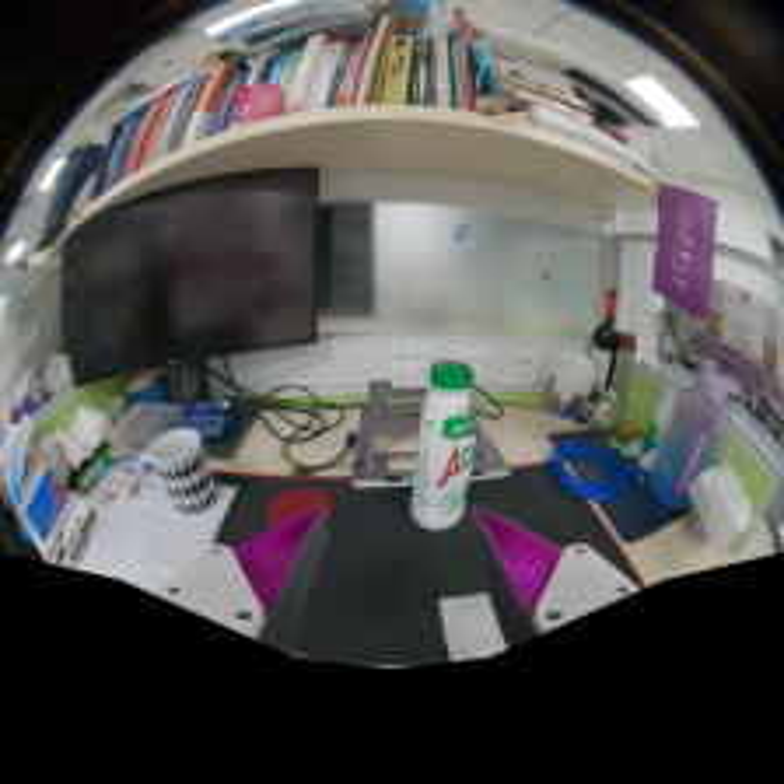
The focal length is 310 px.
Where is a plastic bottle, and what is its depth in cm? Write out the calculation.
Position in the image: (446, 460)
Edges: (422, 443), (474, 450)
Span in pixels = √((474 - 422)² + (450 - 443)²) = 52 px
True span ≈ 5.6 cm
Distance = focal length · true span / span in pixels = 310 · 5.6 / 52 = 33.4 cm
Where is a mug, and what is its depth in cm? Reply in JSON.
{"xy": [176, 460], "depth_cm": 28.1}
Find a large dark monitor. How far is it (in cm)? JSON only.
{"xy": [218, 264], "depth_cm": 41.3}
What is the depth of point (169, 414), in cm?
46.6
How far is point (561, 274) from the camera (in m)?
0.55
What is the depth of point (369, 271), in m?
0.54
